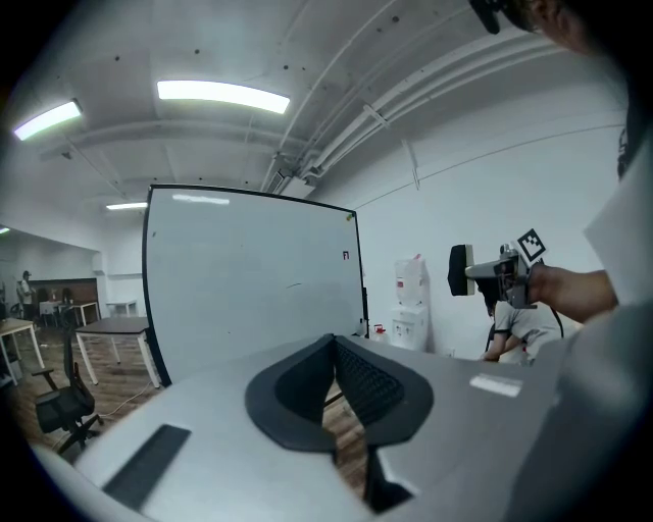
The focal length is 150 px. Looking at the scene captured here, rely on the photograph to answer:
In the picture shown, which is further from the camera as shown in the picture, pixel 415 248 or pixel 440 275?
pixel 415 248

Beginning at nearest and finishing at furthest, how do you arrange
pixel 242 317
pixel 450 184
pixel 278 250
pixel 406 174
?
pixel 242 317, pixel 278 250, pixel 450 184, pixel 406 174

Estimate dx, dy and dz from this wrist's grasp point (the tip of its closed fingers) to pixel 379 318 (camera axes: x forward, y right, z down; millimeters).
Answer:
(1817, 674, 731)

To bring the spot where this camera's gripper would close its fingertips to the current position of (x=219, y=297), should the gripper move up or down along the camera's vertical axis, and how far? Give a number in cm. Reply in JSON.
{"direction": "down", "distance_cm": 10.6}

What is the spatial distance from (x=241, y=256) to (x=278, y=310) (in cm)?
31.6

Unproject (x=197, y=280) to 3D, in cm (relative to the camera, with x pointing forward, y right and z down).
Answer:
(51.9, -53.5, 8.6)

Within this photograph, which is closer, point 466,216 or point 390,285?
point 466,216

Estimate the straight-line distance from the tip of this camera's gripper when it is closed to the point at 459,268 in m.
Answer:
0.32

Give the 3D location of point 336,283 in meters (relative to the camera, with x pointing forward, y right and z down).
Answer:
(0.973, 0.053, 0.153)

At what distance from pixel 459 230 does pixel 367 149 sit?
5.729ft

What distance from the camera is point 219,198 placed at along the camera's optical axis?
58.8cm

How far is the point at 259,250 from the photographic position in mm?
699

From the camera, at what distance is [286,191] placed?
2942 mm

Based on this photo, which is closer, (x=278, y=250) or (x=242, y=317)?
(x=242, y=317)

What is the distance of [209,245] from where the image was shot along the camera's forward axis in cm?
56.0

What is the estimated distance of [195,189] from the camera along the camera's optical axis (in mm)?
518

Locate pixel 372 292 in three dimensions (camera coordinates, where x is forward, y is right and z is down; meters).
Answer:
(2.013, 0.608, 0.435)

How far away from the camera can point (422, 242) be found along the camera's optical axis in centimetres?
146.3

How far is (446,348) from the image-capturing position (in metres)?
1.22

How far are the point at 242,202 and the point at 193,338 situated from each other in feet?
2.12

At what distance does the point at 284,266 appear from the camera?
2.531 ft

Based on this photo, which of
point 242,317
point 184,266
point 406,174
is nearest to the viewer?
point 184,266

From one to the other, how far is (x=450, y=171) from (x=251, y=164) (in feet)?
11.35

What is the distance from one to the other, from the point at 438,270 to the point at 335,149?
1940 millimetres

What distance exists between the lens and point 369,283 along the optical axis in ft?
6.76

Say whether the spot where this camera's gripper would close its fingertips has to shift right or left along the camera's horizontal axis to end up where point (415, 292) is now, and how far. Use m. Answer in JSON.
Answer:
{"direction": "right", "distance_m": 0.850}

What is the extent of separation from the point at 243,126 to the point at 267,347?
2866mm
